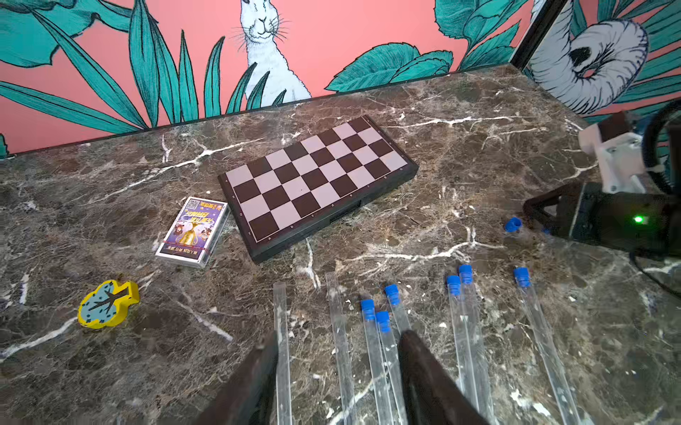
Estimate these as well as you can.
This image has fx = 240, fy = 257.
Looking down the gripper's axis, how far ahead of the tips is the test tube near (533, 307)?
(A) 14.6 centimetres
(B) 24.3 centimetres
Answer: A
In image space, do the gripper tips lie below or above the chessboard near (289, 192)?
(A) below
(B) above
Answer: A
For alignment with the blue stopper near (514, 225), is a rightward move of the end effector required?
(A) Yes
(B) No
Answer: A
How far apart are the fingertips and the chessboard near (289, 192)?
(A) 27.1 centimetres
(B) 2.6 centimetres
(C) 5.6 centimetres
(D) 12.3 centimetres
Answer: A
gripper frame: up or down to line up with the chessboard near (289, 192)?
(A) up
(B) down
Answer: B
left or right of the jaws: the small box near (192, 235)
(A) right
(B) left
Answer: B
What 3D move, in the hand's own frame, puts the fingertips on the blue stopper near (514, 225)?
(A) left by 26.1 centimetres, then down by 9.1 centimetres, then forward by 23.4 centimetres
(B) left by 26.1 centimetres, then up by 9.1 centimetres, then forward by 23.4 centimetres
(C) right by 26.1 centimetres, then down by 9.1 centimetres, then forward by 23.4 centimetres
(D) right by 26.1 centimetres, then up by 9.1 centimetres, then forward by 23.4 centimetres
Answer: C
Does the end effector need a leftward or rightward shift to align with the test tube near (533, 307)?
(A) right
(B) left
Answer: A
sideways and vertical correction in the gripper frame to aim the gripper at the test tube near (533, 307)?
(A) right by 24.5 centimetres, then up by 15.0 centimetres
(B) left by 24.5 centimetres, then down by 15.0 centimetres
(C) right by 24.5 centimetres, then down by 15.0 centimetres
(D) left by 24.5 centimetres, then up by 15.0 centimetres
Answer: C
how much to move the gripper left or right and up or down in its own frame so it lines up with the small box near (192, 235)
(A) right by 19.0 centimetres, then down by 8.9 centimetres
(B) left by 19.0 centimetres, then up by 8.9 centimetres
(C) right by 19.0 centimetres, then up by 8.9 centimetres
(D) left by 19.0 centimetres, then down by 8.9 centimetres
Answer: D
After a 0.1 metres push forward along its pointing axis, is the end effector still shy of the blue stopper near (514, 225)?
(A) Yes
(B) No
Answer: A
